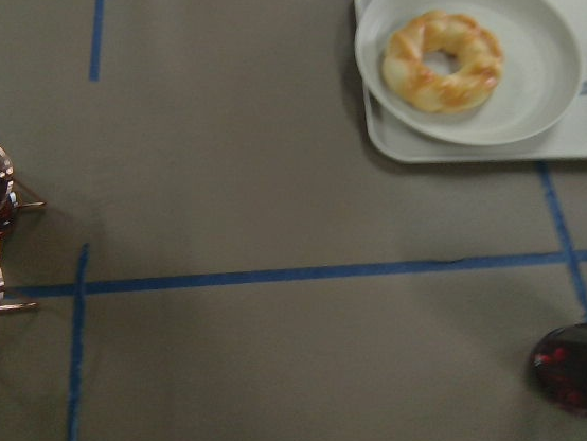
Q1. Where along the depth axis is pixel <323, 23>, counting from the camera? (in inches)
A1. 17.4 inches.

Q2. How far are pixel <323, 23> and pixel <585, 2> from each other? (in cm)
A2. 23.2 centimeters.

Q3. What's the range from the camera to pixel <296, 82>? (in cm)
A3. 42.8 centimeters.

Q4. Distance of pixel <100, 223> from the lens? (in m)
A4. 0.403 meters.

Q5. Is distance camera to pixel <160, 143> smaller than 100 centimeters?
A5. Yes.

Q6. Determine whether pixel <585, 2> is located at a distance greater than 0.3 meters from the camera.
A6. Yes.

